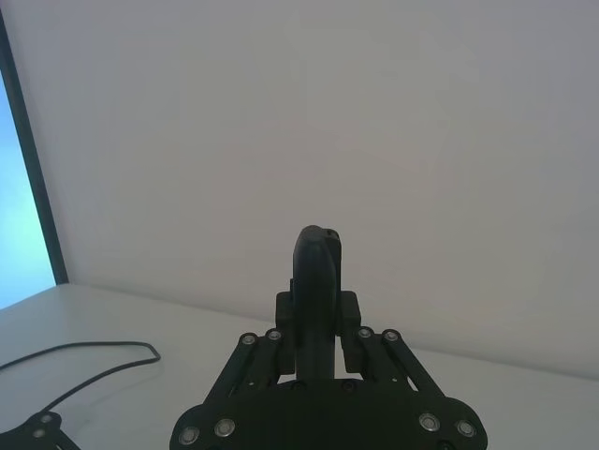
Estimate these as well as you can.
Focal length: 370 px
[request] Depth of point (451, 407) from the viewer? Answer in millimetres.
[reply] 103 mm
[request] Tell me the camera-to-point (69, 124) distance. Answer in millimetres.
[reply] 629 mm
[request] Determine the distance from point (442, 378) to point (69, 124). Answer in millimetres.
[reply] 698 mm
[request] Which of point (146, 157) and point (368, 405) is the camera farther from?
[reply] point (146, 157)
